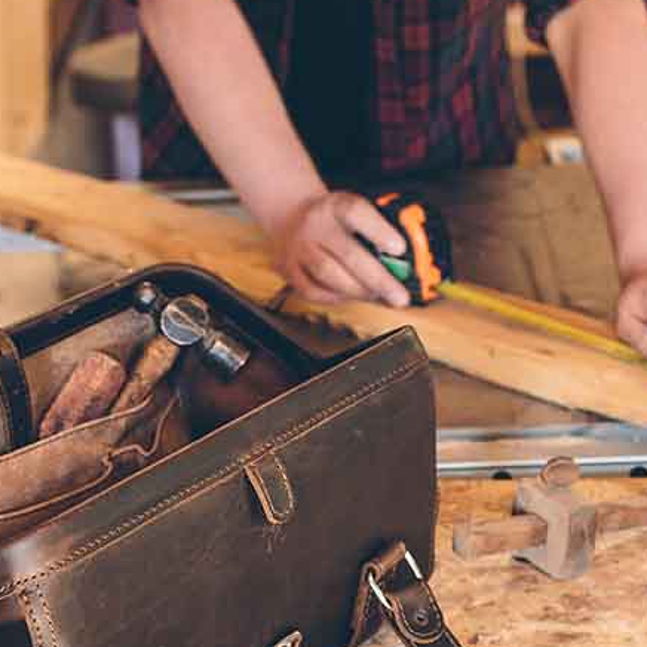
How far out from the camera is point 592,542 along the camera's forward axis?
52.3 inches

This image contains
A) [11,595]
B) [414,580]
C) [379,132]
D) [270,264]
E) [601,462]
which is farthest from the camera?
[379,132]

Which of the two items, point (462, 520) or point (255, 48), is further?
point (255, 48)

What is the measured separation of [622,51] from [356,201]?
394mm

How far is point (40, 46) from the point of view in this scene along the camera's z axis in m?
4.03

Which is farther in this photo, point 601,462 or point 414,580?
point 601,462

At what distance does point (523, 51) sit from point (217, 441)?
3.03 meters

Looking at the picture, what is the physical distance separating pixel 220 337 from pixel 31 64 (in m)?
2.88

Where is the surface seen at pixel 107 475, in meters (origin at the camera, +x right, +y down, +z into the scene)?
(-0.15, 0.11, 1.19)

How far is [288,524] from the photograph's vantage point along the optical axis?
112cm

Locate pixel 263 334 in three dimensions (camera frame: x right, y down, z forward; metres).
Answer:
(-0.05, 0.01, 1.31)

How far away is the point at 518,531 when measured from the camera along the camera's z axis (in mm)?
1333

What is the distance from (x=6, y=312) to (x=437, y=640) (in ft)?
9.96

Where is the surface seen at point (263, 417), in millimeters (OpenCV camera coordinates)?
(-40, 63, 1109)

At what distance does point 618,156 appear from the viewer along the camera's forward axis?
5.79ft

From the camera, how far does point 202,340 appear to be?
4.26 ft

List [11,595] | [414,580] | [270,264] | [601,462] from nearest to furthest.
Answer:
[11,595]
[414,580]
[601,462]
[270,264]

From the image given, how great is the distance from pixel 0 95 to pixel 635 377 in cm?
277

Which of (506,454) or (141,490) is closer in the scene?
(141,490)

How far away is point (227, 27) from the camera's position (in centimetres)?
189

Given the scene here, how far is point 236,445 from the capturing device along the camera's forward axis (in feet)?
3.56

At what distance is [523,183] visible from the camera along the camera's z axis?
83.5 inches

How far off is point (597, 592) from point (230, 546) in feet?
1.23
